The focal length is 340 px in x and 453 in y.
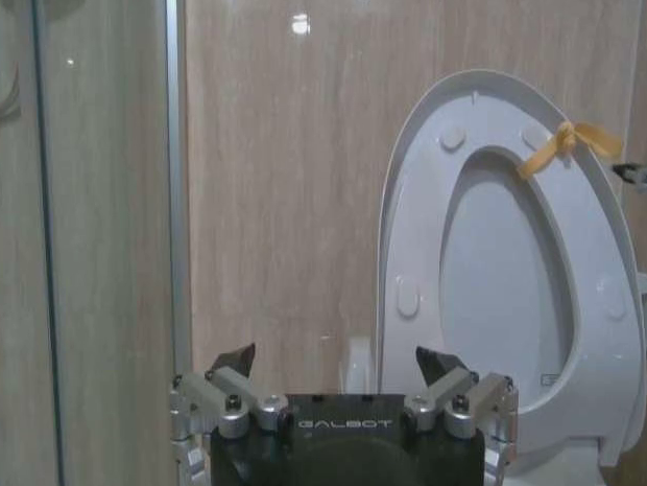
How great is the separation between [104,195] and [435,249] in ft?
2.315

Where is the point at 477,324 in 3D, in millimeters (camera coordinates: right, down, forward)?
(243, 96, 525)

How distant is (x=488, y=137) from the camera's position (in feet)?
1.646

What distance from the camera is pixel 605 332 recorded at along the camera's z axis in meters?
0.454

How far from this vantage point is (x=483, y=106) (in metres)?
0.513

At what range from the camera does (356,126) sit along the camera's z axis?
77.9 cm

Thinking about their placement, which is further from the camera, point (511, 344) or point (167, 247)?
point (167, 247)

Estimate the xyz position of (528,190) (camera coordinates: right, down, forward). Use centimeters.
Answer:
(31.8, -6.1, 51.6)

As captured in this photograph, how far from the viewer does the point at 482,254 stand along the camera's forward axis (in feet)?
1.724

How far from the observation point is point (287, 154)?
2.570 ft

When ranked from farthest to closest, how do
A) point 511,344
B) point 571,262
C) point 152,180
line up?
point 152,180
point 511,344
point 571,262

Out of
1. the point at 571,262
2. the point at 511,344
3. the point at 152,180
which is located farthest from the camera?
the point at 152,180

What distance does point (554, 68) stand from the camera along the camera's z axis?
77.2 cm

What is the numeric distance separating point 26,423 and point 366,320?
834mm

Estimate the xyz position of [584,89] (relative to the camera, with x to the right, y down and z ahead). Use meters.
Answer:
(0.611, -0.269, 0.775)

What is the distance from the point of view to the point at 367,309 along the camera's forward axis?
0.812 meters

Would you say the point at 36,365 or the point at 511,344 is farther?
the point at 36,365

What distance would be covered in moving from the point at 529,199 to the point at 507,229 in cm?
4.7

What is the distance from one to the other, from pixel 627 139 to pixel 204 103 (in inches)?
39.20

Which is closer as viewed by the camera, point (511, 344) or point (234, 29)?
point (511, 344)

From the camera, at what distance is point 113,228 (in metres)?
0.748

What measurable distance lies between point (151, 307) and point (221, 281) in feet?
0.511

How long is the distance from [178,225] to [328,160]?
0.363 meters
